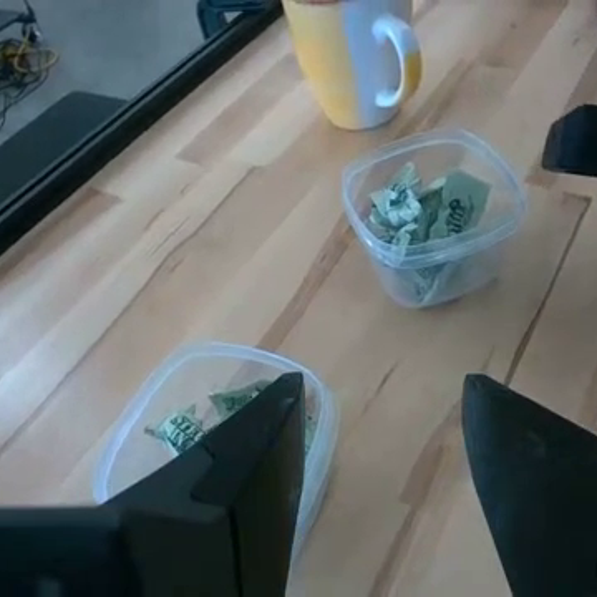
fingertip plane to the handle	0.27 m
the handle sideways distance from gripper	right 0.02 m
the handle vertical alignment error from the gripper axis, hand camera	up 0.10 m
